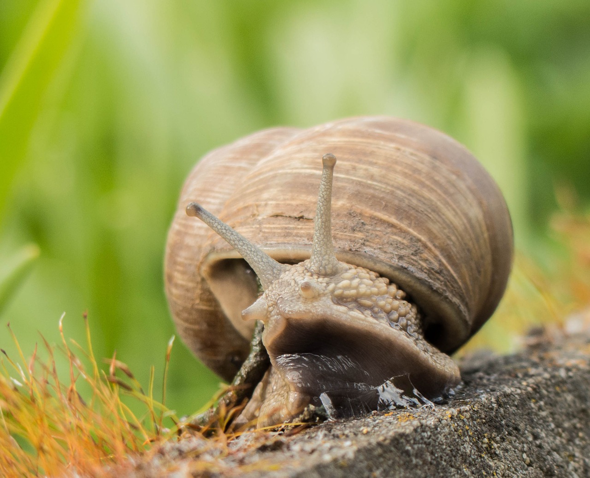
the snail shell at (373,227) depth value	9.8 cm
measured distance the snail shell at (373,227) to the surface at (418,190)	0.7 cm
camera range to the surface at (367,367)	9.6 cm
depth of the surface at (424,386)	9.7 cm
